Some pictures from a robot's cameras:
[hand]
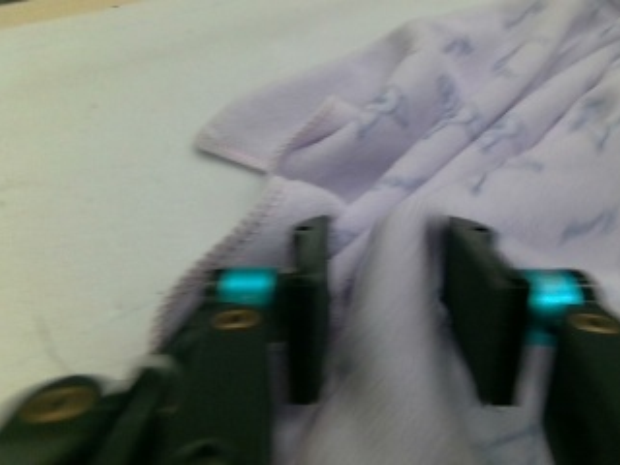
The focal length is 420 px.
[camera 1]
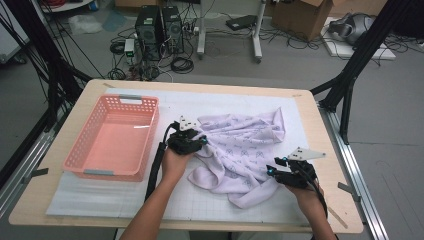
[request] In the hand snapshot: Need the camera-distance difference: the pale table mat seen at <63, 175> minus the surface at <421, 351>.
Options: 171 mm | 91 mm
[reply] 91 mm
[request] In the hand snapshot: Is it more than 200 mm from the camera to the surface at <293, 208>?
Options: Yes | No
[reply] No
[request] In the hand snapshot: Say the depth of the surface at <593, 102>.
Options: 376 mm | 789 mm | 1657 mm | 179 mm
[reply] 179 mm
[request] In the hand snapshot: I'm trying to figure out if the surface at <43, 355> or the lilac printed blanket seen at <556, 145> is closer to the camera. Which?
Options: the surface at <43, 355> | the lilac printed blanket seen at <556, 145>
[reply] the surface at <43, 355>
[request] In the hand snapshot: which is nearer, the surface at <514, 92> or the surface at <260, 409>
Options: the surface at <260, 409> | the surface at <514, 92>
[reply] the surface at <260, 409>
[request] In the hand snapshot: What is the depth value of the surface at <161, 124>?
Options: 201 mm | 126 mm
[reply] 201 mm
